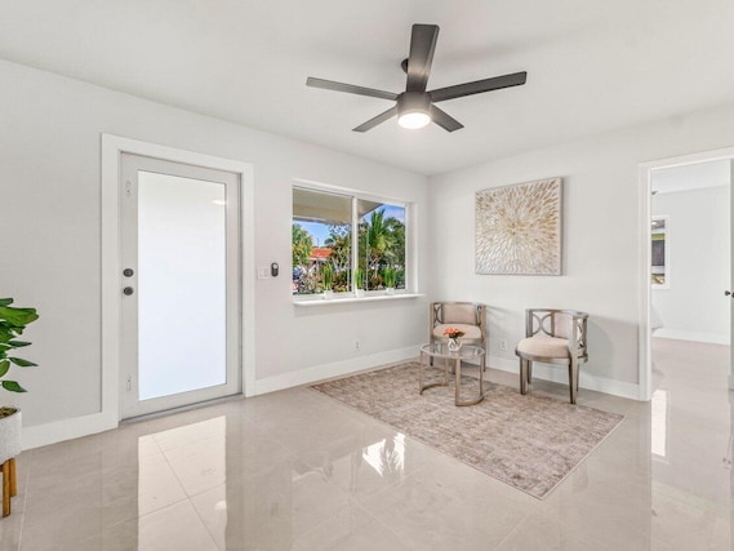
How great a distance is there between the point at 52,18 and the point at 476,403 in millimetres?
3837

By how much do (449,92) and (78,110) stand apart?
2.61m

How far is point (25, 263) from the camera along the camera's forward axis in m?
2.55

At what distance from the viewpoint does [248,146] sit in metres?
3.53

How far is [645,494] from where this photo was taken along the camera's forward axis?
6.14 ft

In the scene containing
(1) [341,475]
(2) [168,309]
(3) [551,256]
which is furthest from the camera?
(3) [551,256]

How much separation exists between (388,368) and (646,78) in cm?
357

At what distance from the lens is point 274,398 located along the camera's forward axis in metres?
3.48

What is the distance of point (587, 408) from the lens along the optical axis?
3083 mm

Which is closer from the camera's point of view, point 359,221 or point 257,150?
point 257,150

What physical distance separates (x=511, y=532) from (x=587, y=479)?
71 centimetres

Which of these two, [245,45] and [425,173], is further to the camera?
[425,173]

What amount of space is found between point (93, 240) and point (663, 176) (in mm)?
6909

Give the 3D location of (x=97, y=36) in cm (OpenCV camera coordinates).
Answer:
(-156, -139, 221)

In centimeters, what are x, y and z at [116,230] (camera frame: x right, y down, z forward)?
(-188, -34, 286)

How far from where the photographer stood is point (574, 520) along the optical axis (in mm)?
1703

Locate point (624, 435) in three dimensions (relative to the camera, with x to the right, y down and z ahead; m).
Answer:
(1.87, 1.16, 2.57)

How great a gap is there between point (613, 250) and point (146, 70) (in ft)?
13.6

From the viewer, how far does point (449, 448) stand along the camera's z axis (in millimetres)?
2426

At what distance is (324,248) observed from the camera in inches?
169

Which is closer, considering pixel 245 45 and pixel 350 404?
pixel 245 45

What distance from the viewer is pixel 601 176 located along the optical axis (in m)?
3.52

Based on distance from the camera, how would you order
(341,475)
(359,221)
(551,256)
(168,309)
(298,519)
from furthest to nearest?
(359,221)
(551,256)
(168,309)
(341,475)
(298,519)
